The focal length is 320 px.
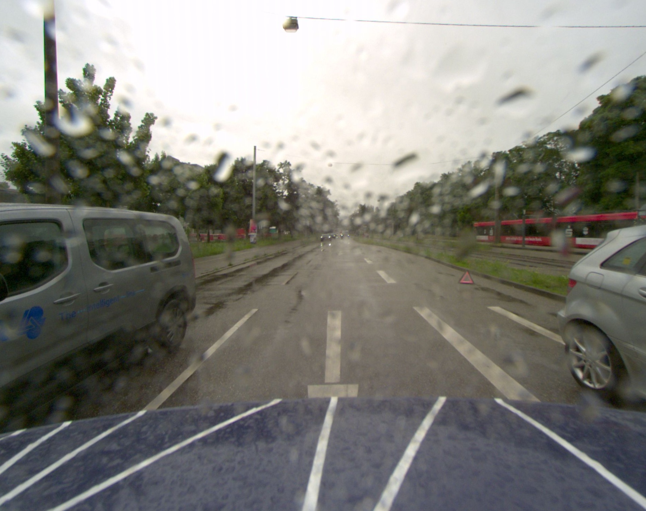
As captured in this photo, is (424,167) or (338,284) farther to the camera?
(424,167)

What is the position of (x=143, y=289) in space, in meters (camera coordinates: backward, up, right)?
(-3.64, -0.37, -1.98)

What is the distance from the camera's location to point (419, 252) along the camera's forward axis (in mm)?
20066

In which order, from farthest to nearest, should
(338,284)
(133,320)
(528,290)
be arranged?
(338,284)
(528,290)
(133,320)

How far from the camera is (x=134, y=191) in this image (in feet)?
43.6

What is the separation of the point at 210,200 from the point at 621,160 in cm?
4308

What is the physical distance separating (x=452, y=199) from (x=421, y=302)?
76.4 metres

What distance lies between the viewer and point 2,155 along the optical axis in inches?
768

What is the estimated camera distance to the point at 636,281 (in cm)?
251

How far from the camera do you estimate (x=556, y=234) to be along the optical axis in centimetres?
3210

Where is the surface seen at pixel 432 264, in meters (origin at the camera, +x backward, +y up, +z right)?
(-15.17, -0.42, 5.28)

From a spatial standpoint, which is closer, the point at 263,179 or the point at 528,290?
the point at 528,290

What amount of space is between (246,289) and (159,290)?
5.56m

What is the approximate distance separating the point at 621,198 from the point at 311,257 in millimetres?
36525

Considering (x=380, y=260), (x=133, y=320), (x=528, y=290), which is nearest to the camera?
(x=133, y=320)

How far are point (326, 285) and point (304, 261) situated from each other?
26.5ft

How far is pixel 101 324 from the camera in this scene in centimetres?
304

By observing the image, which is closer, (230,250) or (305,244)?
(230,250)

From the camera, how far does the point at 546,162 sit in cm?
5035

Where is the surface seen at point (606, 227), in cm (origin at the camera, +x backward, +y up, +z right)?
(-2847, 259, 2622)

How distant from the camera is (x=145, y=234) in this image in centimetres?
390

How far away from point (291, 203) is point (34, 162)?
34598 mm

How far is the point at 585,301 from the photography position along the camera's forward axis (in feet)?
9.41
